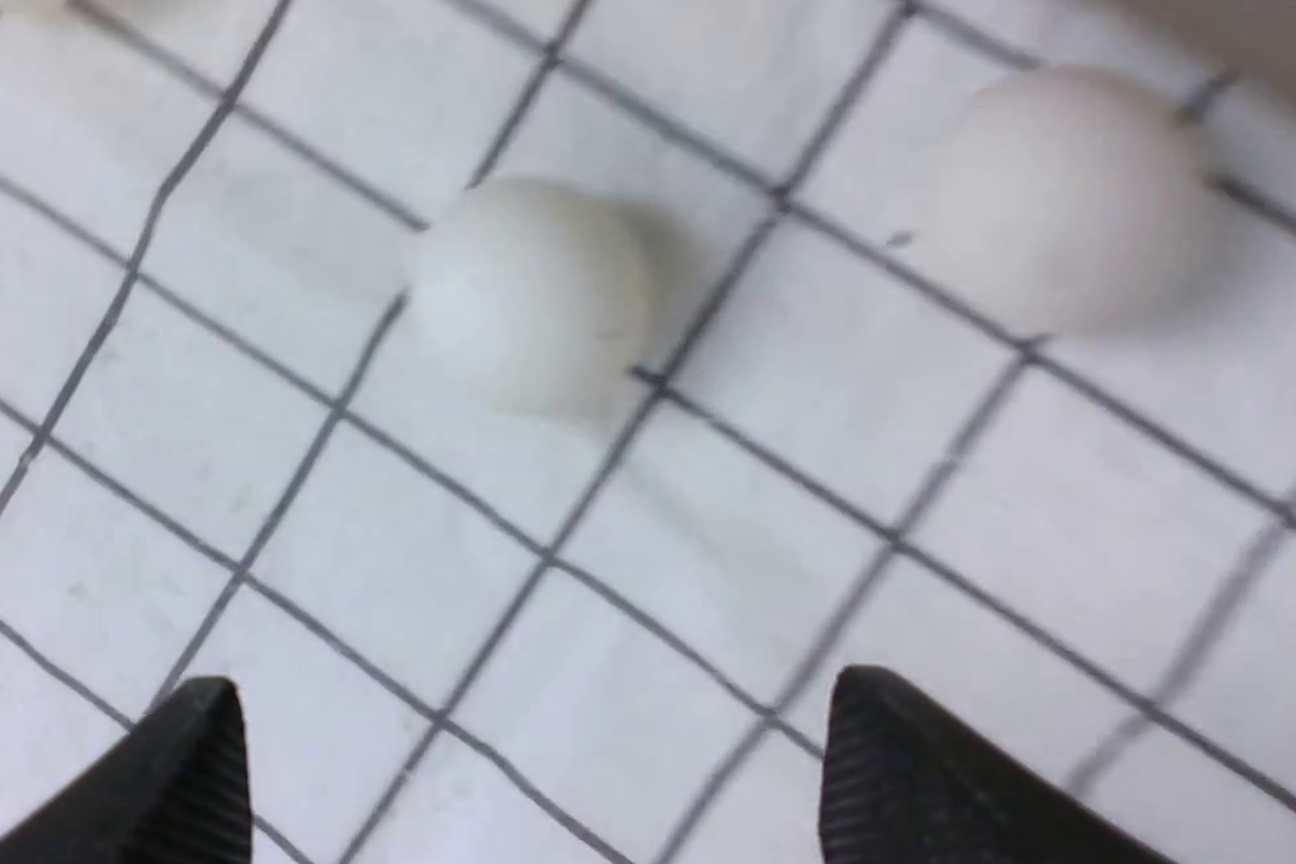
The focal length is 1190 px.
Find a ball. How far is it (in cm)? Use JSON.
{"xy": [527, 261], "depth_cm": 19.8}
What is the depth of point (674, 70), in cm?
21.0
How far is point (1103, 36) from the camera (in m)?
0.197
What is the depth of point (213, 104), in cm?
22.7
